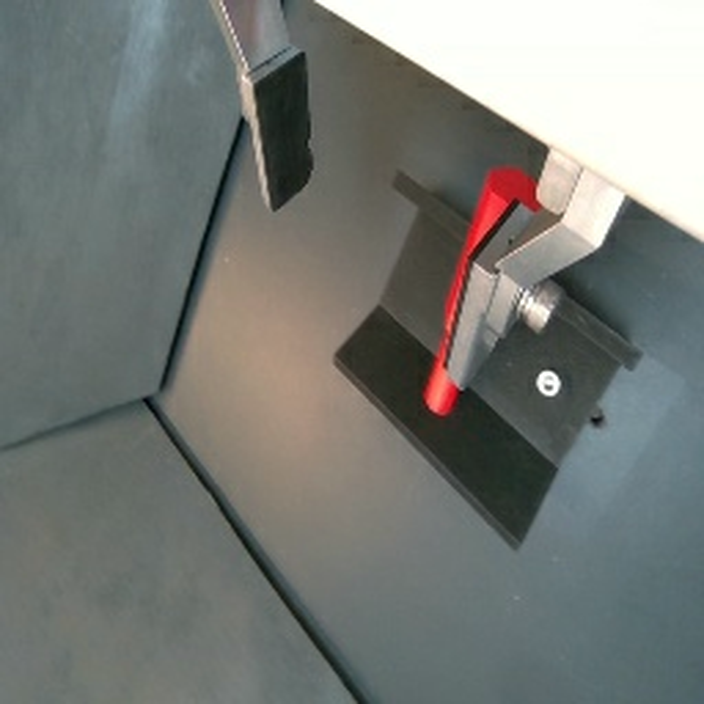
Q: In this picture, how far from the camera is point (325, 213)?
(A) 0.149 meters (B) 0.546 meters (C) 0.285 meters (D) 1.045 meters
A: C
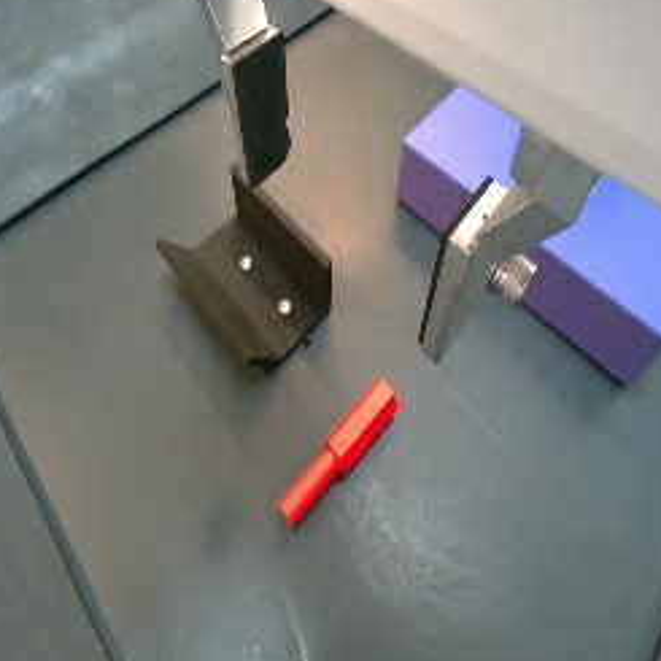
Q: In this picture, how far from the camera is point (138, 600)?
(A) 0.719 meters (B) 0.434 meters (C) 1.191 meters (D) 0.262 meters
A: D
